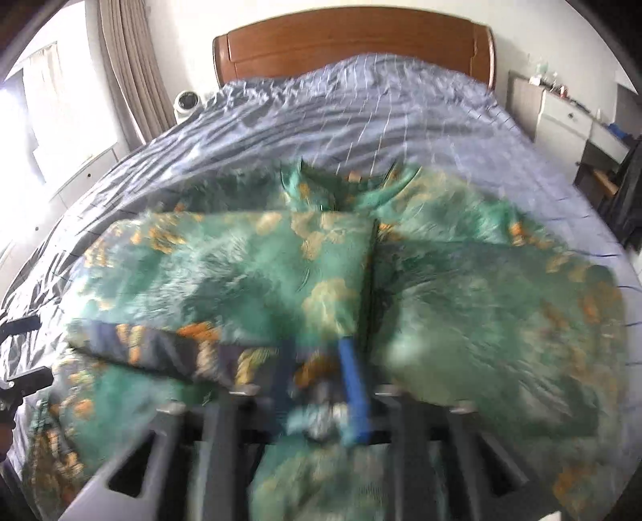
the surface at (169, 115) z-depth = 1.840 meters
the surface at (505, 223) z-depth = 0.168 meters
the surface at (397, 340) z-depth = 0.134 meters
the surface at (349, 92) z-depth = 0.865 meters
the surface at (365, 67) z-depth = 0.873 meters
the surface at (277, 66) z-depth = 1.198 meters
